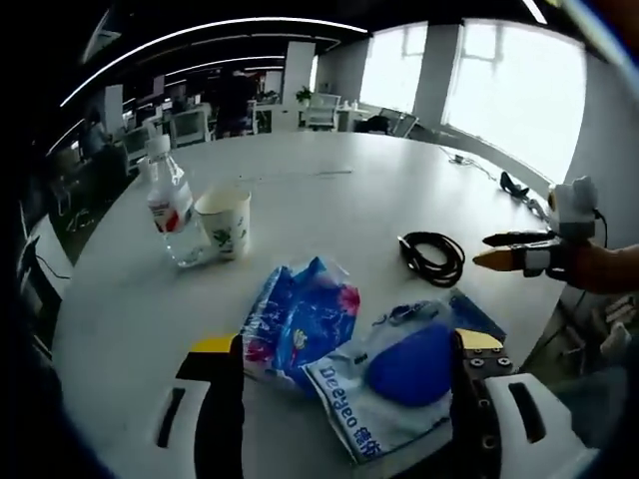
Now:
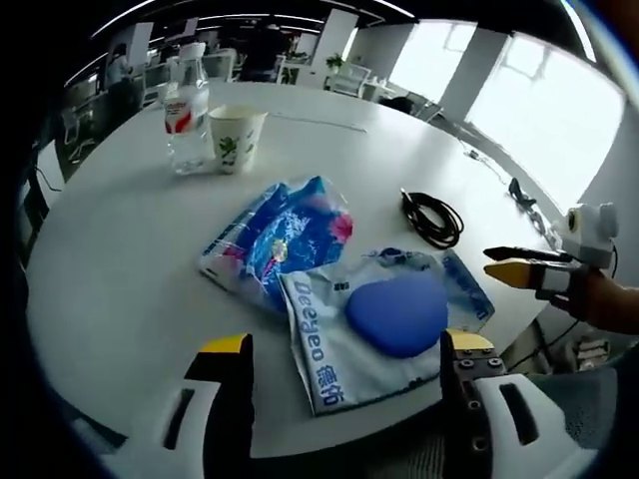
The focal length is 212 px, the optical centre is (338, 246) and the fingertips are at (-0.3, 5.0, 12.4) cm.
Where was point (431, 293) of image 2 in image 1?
[443, 339]
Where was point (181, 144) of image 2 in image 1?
[175, 239]
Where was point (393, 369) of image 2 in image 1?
[418, 416]
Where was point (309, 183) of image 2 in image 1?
[309, 266]
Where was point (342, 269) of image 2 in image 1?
[358, 343]
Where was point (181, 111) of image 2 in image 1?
[166, 211]
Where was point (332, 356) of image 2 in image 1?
[364, 419]
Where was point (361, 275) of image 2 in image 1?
[377, 342]
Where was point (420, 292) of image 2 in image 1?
[433, 342]
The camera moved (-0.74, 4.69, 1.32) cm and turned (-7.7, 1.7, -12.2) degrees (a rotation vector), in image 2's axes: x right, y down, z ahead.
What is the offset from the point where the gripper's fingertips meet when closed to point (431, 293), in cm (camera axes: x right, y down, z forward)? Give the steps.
Same point in image 1: (443, 339)
Lens distortion: too large to triangulate
Estimated depth: about 19.4 cm
Right of the camera: about 9.3 cm
Down from the camera: about 4.8 cm
From the fingertips = (right, down, depth) - fingertips = (9.3, 4.8, 19.4) - (-0.3, 5.0, 12.4) = (9.6, -0.2, 7.0) cm
If I closed now, would that point be between the fingertips? no
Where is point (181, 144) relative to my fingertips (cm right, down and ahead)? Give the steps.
Same point in image 1: (175, 239)
Lens distortion: too large to triangulate
Estimated depth: about 18.3 cm
Right of the camera: about -19.4 cm
Down from the camera: about -12.5 cm
From the fingertips = (right, down, depth) - fingertips = (-19.4, -12.5, 18.3) - (-0.3, 5.0, 12.4) = (-19.1, -17.5, 5.9) cm
If I closed now, would that point be between the fingertips? no
